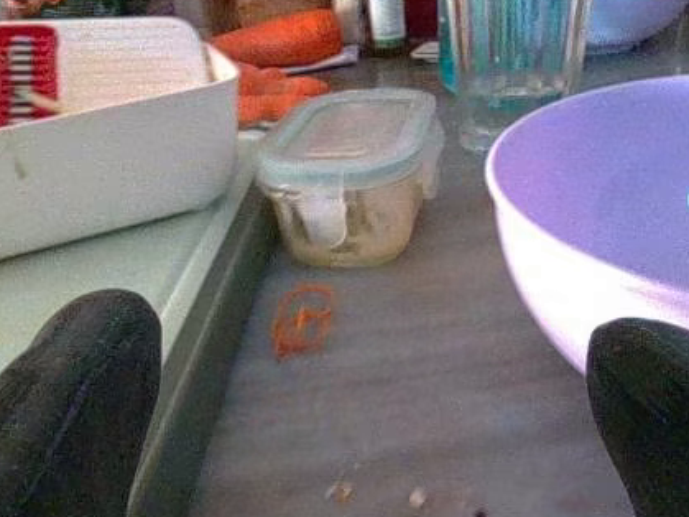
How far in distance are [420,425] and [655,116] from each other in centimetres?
11.5

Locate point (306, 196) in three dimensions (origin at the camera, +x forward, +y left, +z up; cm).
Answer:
(23.0, 1.3, 2.1)

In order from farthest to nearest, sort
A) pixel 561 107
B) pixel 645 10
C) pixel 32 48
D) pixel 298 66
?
pixel 298 66, pixel 645 10, pixel 32 48, pixel 561 107

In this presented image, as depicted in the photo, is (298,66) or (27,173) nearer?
(27,173)

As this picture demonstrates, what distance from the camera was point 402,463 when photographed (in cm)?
16.4

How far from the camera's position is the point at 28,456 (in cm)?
6.0

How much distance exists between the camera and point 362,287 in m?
0.24

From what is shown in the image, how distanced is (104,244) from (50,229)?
0.02 meters

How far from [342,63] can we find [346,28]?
0.129 ft

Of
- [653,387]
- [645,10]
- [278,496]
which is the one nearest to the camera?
[653,387]

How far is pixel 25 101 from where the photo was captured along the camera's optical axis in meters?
0.26

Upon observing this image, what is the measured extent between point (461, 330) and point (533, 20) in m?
0.18

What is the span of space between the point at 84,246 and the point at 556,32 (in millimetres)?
230

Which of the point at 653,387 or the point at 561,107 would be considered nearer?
the point at 653,387

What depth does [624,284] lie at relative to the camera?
11.2cm

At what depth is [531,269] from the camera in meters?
0.14

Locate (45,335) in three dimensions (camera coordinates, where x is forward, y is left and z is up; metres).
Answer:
(0.081, 0.037, -0.009)

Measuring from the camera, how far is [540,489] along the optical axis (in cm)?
15.2

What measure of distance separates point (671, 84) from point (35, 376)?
19.6 centimetres

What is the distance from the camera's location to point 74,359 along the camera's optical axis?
2.92 inches

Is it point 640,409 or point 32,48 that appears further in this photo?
point 32,48

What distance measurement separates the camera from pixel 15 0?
0.50 m

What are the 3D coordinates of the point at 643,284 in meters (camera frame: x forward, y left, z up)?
(0.108, -0.048, -0.004)
